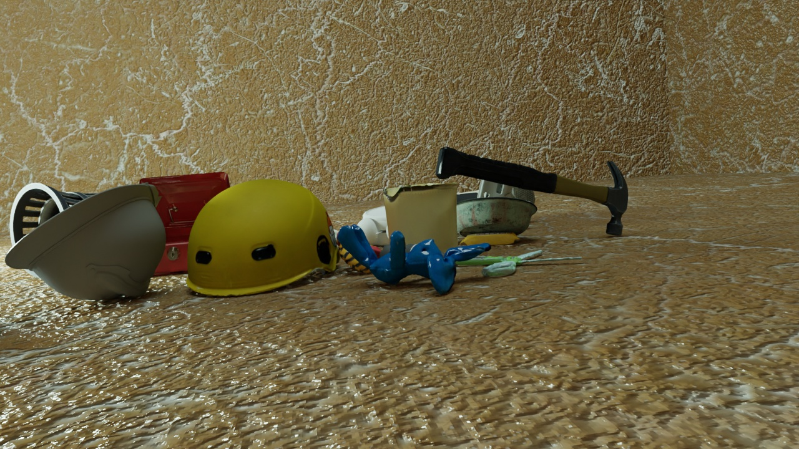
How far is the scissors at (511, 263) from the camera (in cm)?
75.0
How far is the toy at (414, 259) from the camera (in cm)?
66.7
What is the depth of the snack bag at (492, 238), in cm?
96.3
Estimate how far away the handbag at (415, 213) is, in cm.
84.4
